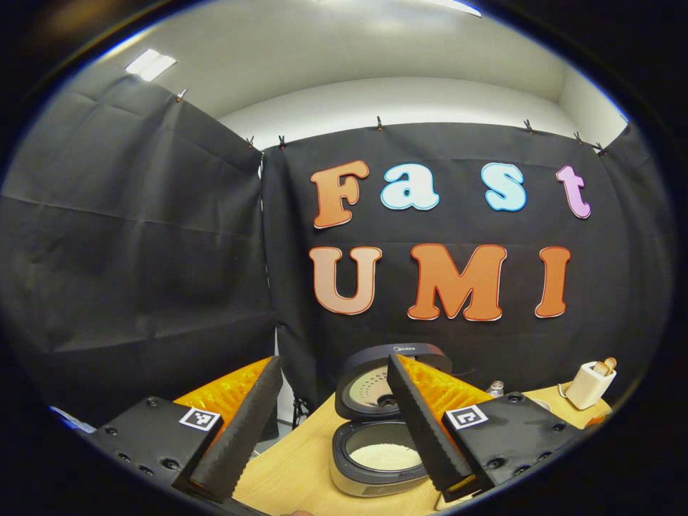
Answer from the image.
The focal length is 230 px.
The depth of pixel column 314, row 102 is 44.4 in.
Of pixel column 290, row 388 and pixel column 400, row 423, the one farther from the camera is pixel column 290, row 388.
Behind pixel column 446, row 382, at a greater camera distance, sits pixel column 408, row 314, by 26.8 in.
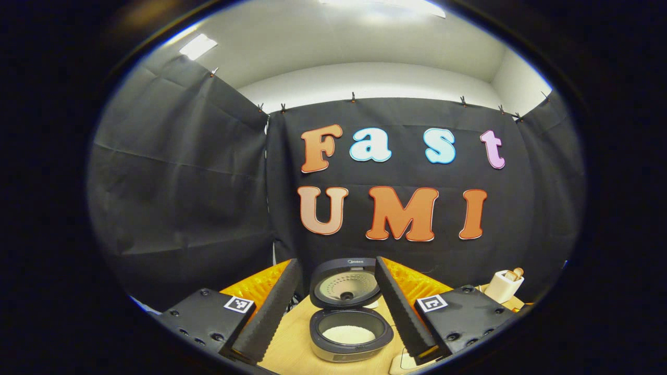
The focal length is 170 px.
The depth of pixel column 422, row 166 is 29.7 in.
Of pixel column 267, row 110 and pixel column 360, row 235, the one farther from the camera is pixel column 267, row 110.
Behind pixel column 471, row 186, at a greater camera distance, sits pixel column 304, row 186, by 14.1 in.
